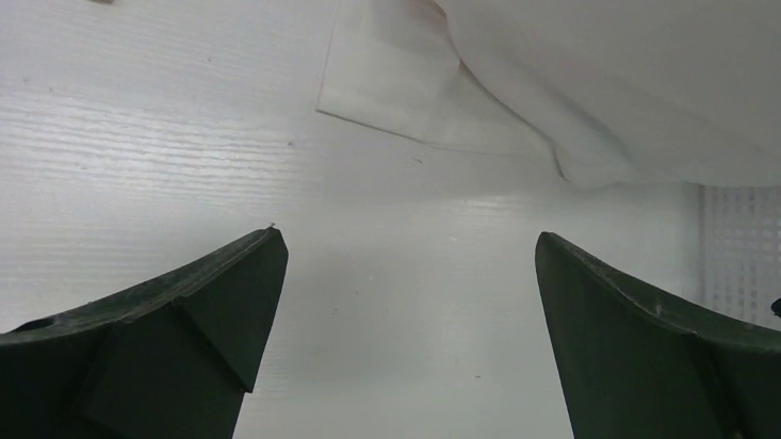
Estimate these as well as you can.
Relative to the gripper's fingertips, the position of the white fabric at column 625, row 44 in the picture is higher.
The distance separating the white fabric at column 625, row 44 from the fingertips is 0.127 metres.
